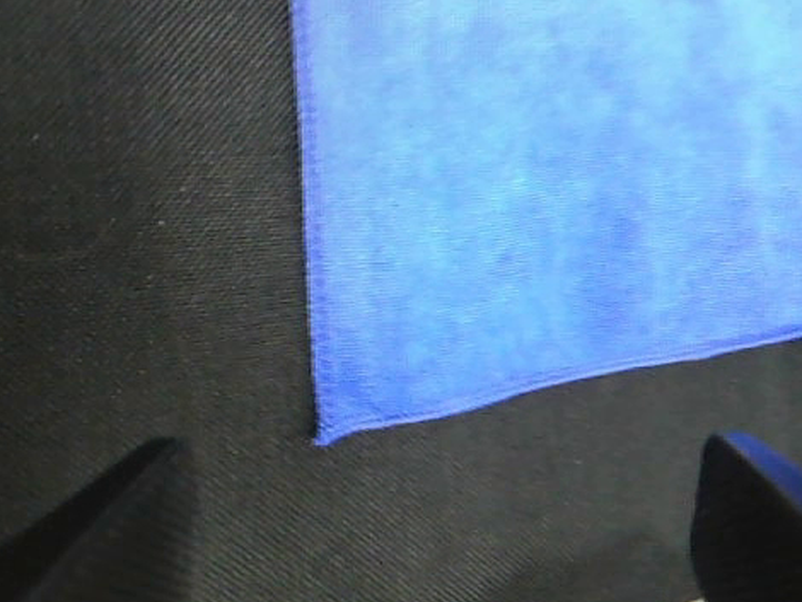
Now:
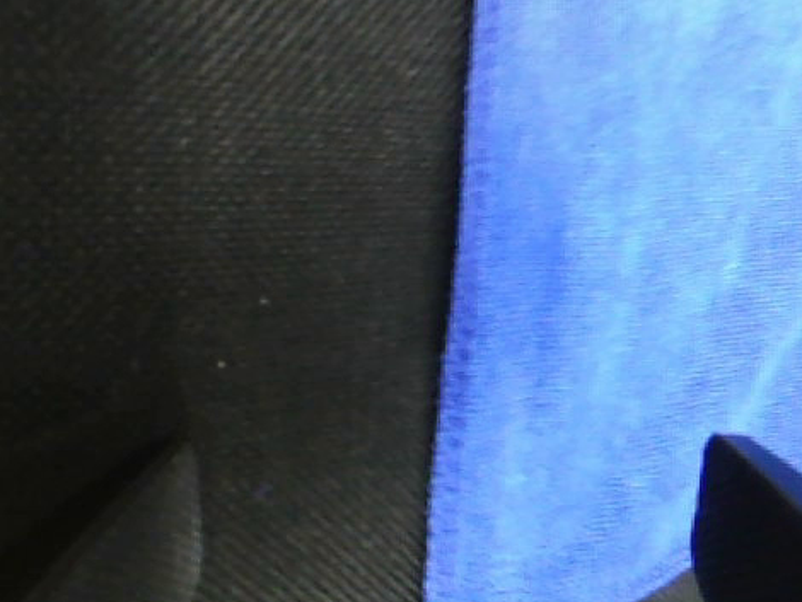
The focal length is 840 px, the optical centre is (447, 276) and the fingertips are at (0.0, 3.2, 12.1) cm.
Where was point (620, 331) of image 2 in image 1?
[433, 218]
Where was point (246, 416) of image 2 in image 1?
[180, 255]
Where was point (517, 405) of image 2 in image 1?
[362, 261]
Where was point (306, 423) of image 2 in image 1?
[219, 263]
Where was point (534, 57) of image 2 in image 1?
[336, 49]
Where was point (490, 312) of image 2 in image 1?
[331, 201]
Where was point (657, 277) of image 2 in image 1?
[456, 184]
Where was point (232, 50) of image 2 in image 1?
[151, 56]
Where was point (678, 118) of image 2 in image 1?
[449, 84]
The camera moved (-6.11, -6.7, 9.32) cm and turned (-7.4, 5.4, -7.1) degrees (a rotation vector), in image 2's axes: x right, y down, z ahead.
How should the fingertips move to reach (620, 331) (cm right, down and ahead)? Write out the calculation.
In image 1: (433, 218)
Lens distortion: small
With the camera's turn undone = (433, 218) rotated by (7.4, -5.4, 7.1) degrees = (367, 101)
Disparity in x = 367 - 620 = -253 px
Pixels from centre = 367 - 447 = -80 px
Depth = (focal length * move right - pixels from centre * move ahead) / disparity = (840 * (-6.11) - (-80) * 9.32) / (-253) = (-5132.4 - (-745.6)) / (-253) = -4386.8 / (-253) = 17.3 cm
Right of the camera = (x - centre x) * depth / focal length = (620 - 447) * 17.3 / 840 = 3.6 cm
Down from the camera = (y - centre y) * depth / focal length = (331 - 276) * 17.3 / 840 = 1.1 cm
From the fingertips = (right, down, depth) - fingertips = (3.6, 1.1, 17.3) - (0.0, 3.2, 12.1) = (3.6, -2.1, 5.2) cm
Would the fingertips close on that exact spot? no
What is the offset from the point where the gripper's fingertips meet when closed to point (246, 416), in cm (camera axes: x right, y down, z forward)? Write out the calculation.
In image 1: (180, 255)
Lens distortion: small
With the camera's turn undone = (180, 255) rotated by (7.4, -5.4, 7.1) degrees = (97, 103)
Disparity in y = 103 - 416 = -313 px
Pixels from centre = 103 - 276 = -173 px
Depth = (focal length * move down - pixels from centre * move ahead) / disparity = (840 * (-6.7) - (-173) * 9.32) / (-313) = (-5628 - (-1612.36)) / (-313) = -4015.64 / (-313) = 12.8 cm
Right of the camera = (x - centre x) * depth / focal length = (246 - 447) * 12.8 / 840 = -3.1 cm
Down from the camera = (y - centre y) * depth / focal length = (416 - 276) * 12.8 / 840 = 2.1 cm
From the fingertips = (right, down, depth) - fingertips = (-3.1, 2.1, 12.8) - (0.0, 3.2, 12.1) = (-3.1, -1.1, 0.7) cm
Would the fingertips close on that exact spot? maybe
